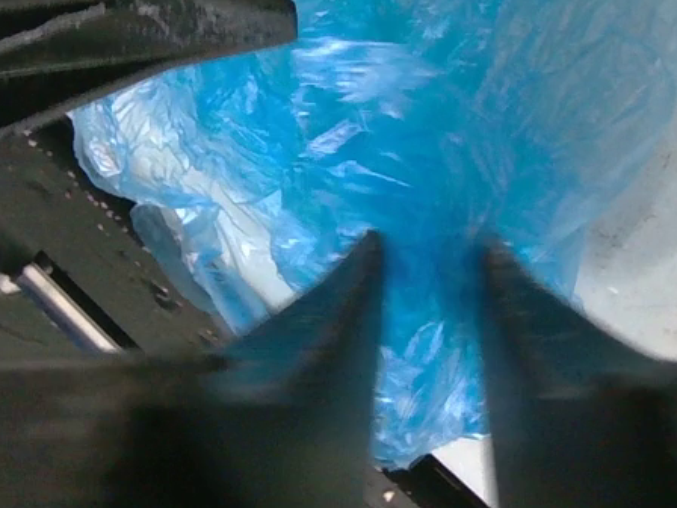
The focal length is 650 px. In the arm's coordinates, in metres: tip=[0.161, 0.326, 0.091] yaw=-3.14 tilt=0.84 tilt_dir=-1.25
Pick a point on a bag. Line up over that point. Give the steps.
Bag: pixel (493, 2)
Where the gripper would land: (421, 240)
Error right in the image ≈ 0.013 m
Error up in the image ≈ 0.055 m
Image right, in the arm's axes = (cos(yaw), sin(yaw)) = (cos(-3.14), sin(-3.14)) = (-1.000, -0.002)
Image up, in the arm's axes = (-sin(yaw), cos(yaw)) = (0.002, -1.000)
Move = error right × image right + error up × image up = 0.013 × (-1.000, -0.002) + 0.055 × (0.002, -1.000) = (-0.013, -0.055) m
Goal = tip + move = (0.161, 0.326) + (-0.013, -0.055) = (0.148, 0.271) m
Distance to move = √((-0.013)² + (-0.055)²) = 0.057 m
Lined up to begin with (within 0.02 m)? 0.057 ≥ 0.02, so no
